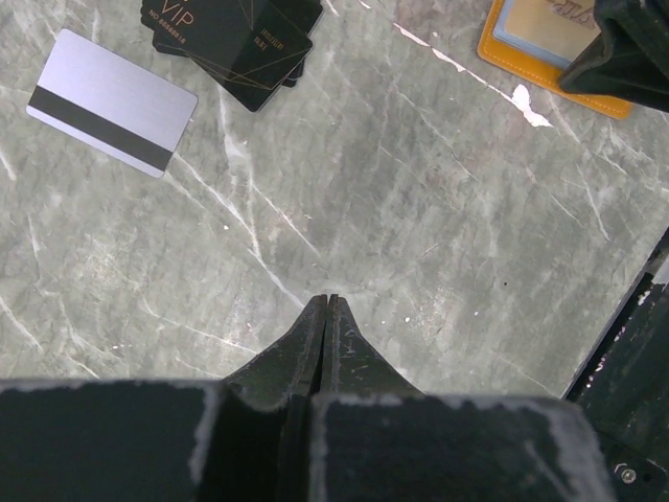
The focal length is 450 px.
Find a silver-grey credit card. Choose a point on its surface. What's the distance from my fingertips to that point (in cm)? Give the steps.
Where the fingertips would meet: pixel (330, 306), depth ≈ 14.9 cm
Silver-grey credit card: pixel (110, 101), depth ≈ 26.2 cm
Ahead = object depth - fingertip depth = 26.2 - 14.9 = 11.3 cm
Right of the fingertips ≈ -13.4 cm
Down from the fingertips ≈ -10.6 cm
Total distance = sqrt(ahead^2 + right^2 + down^2) = sqrt(11.3^2 + (-13.4)^2 + (-10.6)^2) = 20.5 cm
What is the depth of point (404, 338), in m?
0.288
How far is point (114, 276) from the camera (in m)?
0.273
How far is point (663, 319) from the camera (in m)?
0.296
